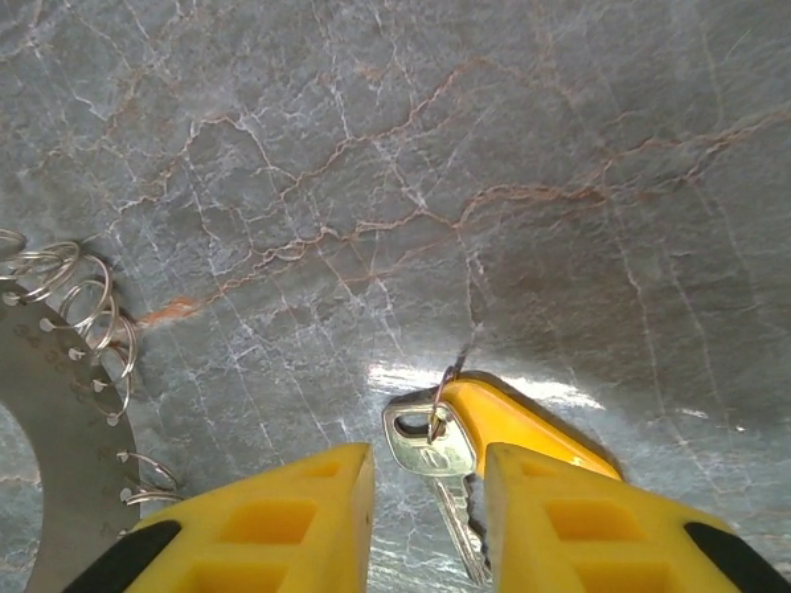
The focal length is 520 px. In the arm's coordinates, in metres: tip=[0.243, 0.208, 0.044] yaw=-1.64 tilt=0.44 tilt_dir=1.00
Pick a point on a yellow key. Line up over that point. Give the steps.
Yellow key: at (430, 441)
Going straight down, the gripper lands at: (476, 397)
Gap right in the image ≈ -0.011 m
Gap up in the image ≈ -0.013 m
Image right, in the arm's axes = (cos(yaw), sin(yaw)) = (cos(-1.64), sin(-1.64)) = (-0.069, -0.998)
Image up, in the arm's axes = (-sin(yaw), cos(yaw)) = (0.998, -0.069)
Move = gap right × image right + gap up × image up = -0.011 × (-0.069, -0.998) + (-0.013) × (0.998, -0.069) = (-0.012, 0.012) m
Goal = tip + move = (0.243, 0.208) + (-0.012, 0.012) = (0.231, 0.220) m
Distance to move = √((-0.012)² + 0.012²) = 0.017 m
Already lined up (within 0.02 m)? 0.017 < 0.02, so yes
